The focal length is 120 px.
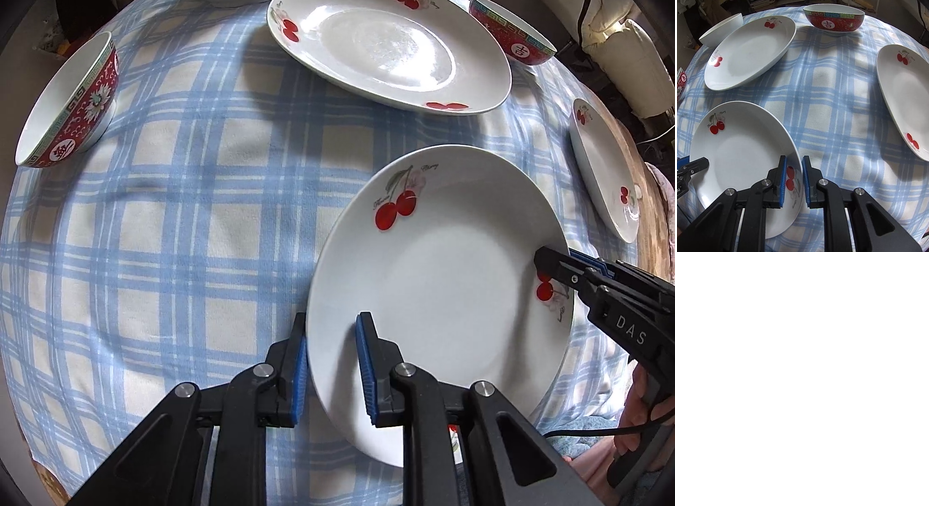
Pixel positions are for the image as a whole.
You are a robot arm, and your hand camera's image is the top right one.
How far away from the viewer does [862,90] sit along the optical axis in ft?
0.454

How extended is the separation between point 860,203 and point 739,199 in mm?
78

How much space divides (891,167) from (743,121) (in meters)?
0.195

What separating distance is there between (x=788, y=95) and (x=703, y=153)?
16.1 centimetres

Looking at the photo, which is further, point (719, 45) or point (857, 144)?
point (719, 45)

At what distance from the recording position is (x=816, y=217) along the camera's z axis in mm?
111

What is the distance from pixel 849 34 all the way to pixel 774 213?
305mm

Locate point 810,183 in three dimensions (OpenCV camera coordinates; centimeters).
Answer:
(0.6, 4.1, 7.8)

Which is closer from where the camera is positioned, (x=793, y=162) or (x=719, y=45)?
(x=793, y=162)

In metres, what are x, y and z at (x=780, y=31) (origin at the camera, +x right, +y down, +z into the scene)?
(-0.039, -0.177, 0.169)

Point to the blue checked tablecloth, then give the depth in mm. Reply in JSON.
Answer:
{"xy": [833, 120], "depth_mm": 134}

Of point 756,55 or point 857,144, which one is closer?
point 857,144

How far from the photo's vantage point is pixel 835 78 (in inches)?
5.43

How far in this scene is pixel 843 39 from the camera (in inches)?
6.20

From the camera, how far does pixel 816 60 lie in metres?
0.150

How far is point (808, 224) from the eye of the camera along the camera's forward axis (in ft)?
0.358

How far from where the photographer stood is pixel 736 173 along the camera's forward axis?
0.137 metres

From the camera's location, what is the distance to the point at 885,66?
13.5 centimetres
